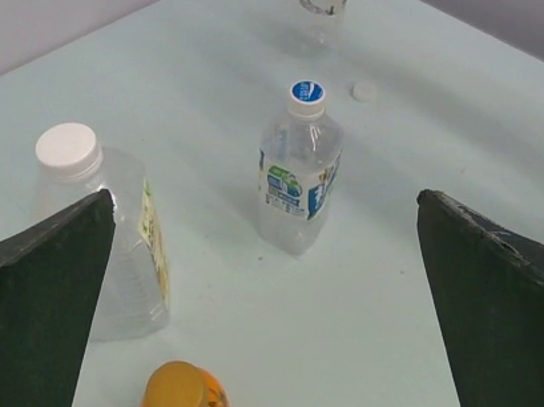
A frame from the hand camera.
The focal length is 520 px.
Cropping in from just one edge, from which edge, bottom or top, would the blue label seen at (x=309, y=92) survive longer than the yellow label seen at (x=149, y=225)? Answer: Bottom
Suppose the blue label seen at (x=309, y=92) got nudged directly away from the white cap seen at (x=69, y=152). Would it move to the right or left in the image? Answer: Right
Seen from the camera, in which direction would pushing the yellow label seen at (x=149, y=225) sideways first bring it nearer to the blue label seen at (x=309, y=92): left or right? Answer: Right
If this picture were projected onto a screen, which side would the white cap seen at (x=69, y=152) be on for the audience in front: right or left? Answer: Left
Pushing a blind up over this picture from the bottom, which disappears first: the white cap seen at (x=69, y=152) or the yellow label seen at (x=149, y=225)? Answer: The yellow label
